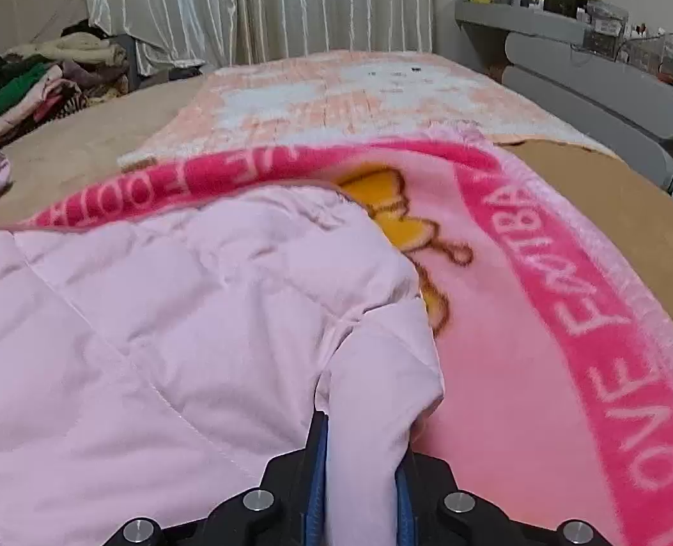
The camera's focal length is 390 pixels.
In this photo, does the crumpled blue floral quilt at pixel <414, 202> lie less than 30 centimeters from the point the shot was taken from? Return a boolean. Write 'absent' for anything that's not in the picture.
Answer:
absent
Find a pink blanket. Give the pixel, then the depth in cm. Write 'absent' for anything that's not in the picture.
Answer:
<553, 356>, 21 centimeters
